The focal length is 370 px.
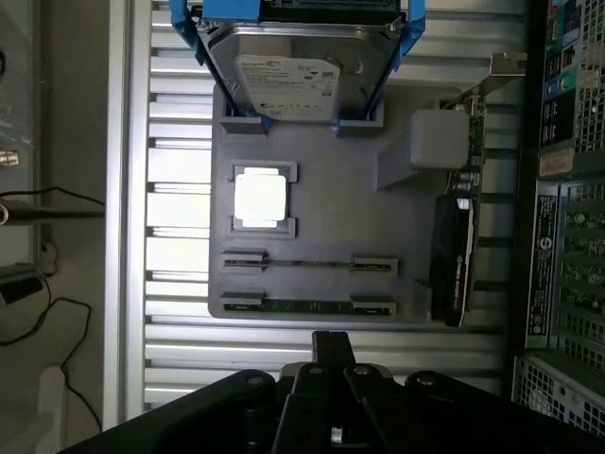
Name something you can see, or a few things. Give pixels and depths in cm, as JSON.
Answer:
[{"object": "square processor", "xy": [263, 197], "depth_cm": 30.8}, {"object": "ram", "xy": [308, 305], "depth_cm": 32.2}, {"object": "grey parts tray", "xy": [321, 189], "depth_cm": 32.0}, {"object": "upright expansion card", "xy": [451, 250], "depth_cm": 25.4}, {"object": "hard drive", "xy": [288, 81], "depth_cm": 22.9}]

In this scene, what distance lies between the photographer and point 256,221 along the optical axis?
1.017ft

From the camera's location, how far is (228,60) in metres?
0.204

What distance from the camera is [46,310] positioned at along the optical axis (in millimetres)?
1176

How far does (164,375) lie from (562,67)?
1.371ft

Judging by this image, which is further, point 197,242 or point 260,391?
point 197,242

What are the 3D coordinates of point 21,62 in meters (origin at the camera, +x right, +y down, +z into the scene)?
(-0.775, -0.465, 1.017)

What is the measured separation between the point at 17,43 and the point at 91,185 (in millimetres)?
418

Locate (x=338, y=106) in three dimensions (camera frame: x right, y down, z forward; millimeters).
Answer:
(27, -91, 272)

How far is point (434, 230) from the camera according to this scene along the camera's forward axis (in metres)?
0.294

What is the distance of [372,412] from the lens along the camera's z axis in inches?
3.33

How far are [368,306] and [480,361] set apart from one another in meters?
0.123

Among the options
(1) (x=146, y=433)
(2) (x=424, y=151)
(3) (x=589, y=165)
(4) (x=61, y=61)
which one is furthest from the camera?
(4) (x=61, y=61)

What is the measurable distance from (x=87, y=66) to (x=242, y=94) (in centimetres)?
113.6

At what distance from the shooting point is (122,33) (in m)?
0.325

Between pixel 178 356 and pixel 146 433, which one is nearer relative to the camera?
pixel 146 433

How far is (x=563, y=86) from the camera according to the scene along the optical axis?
27.9cm

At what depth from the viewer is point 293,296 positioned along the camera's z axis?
0.323m
